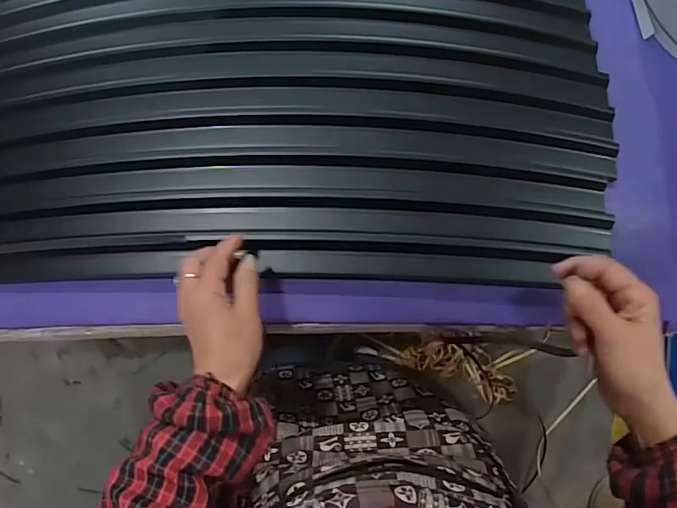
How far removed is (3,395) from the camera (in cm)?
115.3

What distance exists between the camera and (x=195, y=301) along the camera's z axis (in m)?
0.382

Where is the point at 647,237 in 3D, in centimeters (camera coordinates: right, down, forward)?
(33.3, -3.4, 49.8)

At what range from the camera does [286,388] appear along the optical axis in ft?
2.366

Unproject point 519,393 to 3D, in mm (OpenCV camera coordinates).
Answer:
(458, 333, 1226)

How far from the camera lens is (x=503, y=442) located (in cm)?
120.8

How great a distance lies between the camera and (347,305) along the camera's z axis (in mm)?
505

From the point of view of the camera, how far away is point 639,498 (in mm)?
283

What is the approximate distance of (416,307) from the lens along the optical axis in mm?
510

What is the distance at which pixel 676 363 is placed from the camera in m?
1.189

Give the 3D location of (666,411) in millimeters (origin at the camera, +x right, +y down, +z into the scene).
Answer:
(215, 90, 280)

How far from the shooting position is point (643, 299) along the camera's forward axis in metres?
0.299
